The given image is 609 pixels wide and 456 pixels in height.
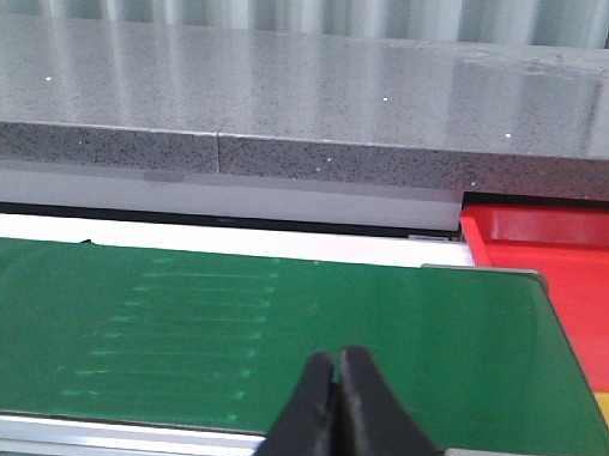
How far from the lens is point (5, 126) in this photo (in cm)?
53.8

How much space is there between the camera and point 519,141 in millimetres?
521

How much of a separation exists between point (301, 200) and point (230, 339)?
0.898ft

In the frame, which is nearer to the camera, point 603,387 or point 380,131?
point 603,387

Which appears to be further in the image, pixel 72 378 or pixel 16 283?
pixel 16 283

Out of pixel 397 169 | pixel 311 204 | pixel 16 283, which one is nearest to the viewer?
pixel 16 283

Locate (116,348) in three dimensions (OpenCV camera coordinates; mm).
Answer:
(-93, 60, 298)

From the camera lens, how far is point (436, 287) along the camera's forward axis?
0.35 meters

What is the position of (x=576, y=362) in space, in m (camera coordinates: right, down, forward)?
(0.136, 0.067, 0.292)

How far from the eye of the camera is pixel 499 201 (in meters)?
0.53

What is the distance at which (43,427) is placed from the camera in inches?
10.14

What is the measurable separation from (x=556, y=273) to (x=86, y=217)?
17.45 inches

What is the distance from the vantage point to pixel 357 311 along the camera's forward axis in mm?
326

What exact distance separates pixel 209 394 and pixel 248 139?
0.961 ft

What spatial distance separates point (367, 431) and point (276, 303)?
252 mm

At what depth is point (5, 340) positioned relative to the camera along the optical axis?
303 mm

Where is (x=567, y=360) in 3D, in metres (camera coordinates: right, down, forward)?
(0.132, 0.067, 0.292)

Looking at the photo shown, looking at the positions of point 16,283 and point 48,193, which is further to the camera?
point 48,193

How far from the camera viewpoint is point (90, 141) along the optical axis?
536mm

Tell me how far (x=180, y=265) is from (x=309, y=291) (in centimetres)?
8.5

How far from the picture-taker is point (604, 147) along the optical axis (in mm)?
511

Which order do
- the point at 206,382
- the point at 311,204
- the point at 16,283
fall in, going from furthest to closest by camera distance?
the point at 311,204, the point at 16,283, the point at 206,382

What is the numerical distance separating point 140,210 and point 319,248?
0.18m
